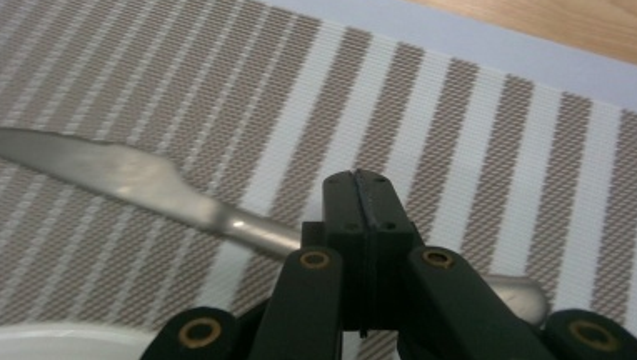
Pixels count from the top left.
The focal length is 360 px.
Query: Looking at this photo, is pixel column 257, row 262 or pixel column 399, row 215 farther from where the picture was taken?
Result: pixel column 257, row 262
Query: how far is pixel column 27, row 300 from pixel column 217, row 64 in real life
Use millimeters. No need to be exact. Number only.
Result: 110
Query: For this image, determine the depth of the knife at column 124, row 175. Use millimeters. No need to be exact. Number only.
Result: 136
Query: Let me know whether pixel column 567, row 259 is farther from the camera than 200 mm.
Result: no
